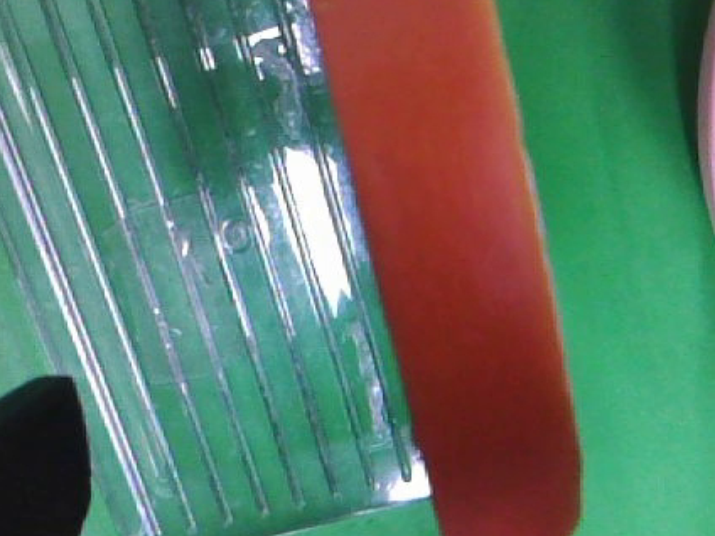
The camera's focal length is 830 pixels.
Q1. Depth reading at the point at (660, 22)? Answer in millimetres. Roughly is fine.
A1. 207 millimeters, roughly.

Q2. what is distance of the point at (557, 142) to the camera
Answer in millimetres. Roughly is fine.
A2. It's roughly 218 millimeters from the lens.

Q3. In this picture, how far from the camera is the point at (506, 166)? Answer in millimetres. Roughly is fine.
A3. The camera is 82 millimeters from the point at (506, 166).

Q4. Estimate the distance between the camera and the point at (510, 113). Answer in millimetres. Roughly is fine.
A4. The depth is 83 millimeters.

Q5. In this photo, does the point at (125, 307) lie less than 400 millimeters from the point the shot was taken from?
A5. yes

